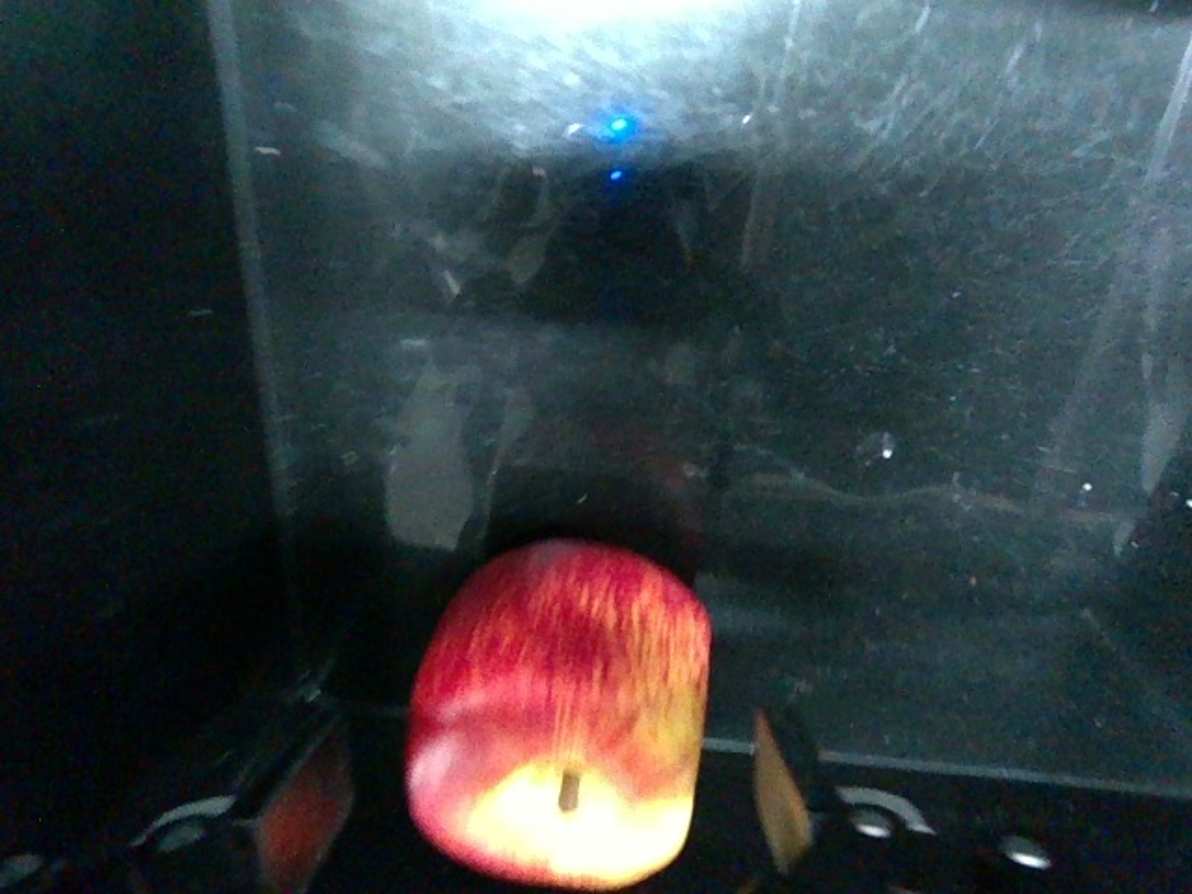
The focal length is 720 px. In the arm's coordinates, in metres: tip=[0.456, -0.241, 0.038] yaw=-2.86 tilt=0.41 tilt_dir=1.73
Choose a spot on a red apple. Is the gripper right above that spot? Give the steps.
Red apple: pixel (559, 734)
Spot straight below the gripper: (556, 728)
Offset right in the image ≈ 0.003 m
Offset up in the image ≈ 0.014 m
Image right, in the arm's axes = (cos(yaw), sin(yaw)) = (cos(-2.86), sin(-2.86)) = (-0.961, -0.278)
Image up, in the arm's axes = (-sin(yaw), cos(yaw)) = (0.278, -0.961)
Move = offset right × image right + offset up × image up = 0.003 × (-0.961, -0.278) + 0.014 × (0.278, -0.961) = (0.001, -0.014) m
Target = tip + move = (0.456, -0.241) + (0.001, -0.014) = (0.457, -0.255) m
Length of the move = √(0.001² + (-0.014)²) = 0.014 m
Lined up (within 0.02 m)? 0.014 < 0.02, so yes
